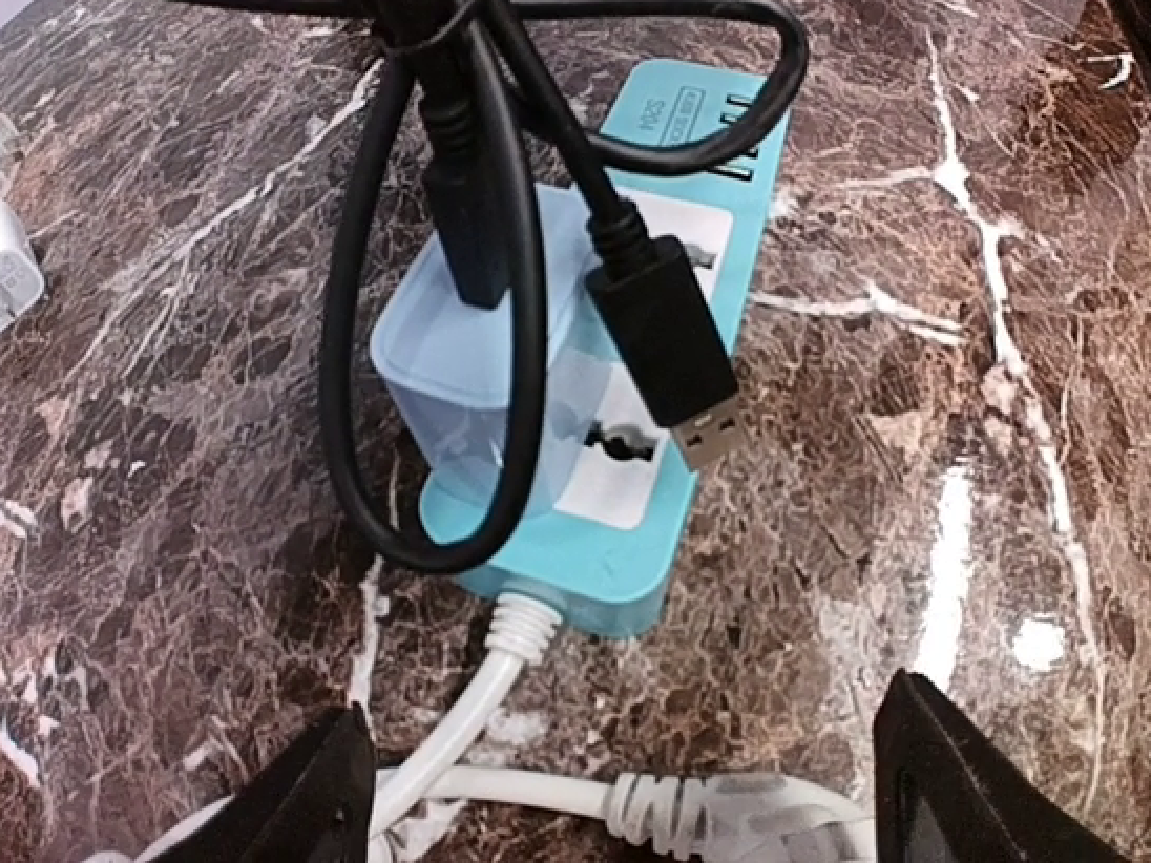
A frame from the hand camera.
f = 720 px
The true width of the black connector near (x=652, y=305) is 1.4 cm.
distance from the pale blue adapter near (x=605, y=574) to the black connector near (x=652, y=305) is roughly 5.2 cm
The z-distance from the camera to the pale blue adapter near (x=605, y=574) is 12.4 cm.
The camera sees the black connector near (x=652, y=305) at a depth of 10.1 cm.
